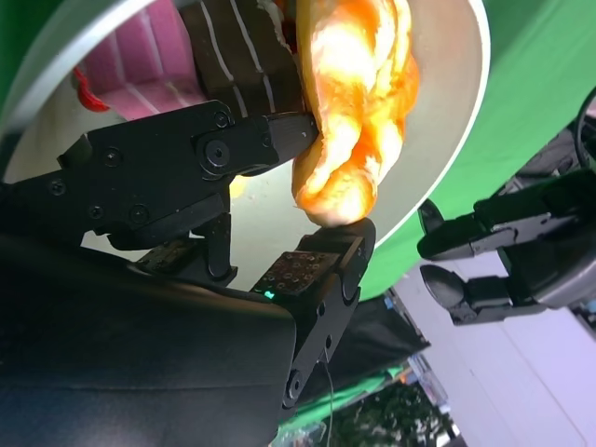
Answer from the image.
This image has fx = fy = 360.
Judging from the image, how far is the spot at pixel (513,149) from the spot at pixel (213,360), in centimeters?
49.2 cm.
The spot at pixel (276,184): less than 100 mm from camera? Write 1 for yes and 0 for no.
0
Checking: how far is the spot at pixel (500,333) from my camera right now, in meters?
2.176 m.
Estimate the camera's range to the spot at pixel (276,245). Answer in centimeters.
23.6 cm.
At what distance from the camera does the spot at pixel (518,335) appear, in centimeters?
209.4 cm.
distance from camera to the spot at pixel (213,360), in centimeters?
6.1 cm.
